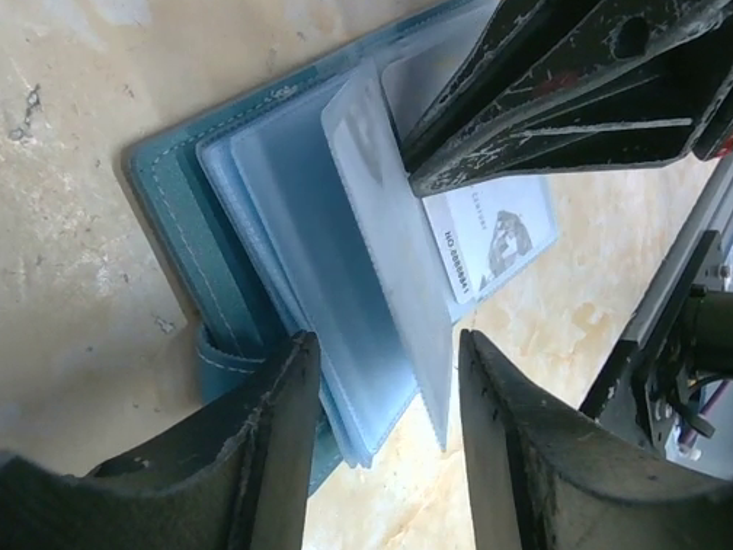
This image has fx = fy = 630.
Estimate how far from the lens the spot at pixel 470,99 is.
About 16.5 cm.

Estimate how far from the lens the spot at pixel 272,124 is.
About 14.7 cm.

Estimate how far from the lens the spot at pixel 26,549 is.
About 3.7 cm.

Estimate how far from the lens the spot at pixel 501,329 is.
About 26.0 cm.

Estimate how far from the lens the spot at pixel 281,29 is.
About 16.2 cm.

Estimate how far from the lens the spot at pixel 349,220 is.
About 16.7 cm.

